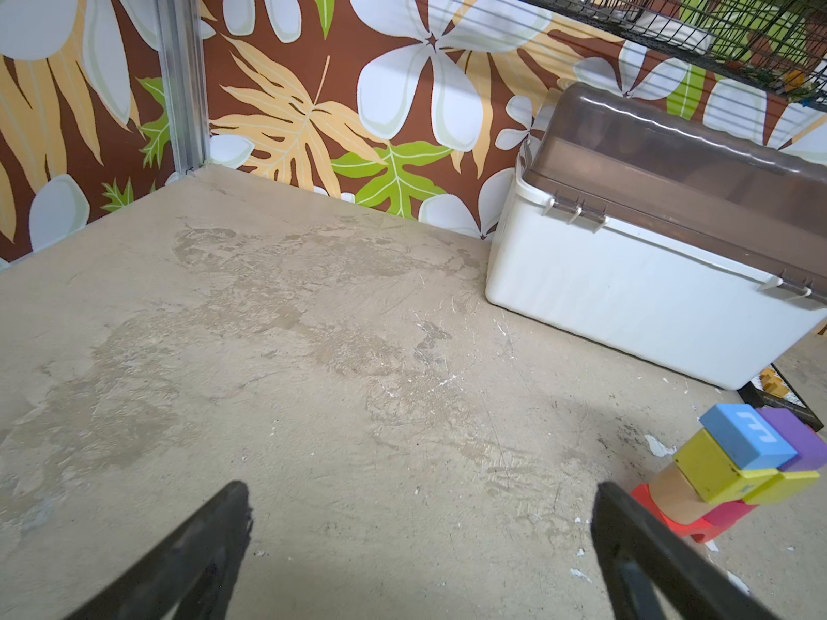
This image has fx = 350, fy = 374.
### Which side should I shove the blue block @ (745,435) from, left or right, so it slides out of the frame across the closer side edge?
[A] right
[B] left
B

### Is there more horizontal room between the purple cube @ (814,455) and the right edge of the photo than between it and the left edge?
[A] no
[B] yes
A

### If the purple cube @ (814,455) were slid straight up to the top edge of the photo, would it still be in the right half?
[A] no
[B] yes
B

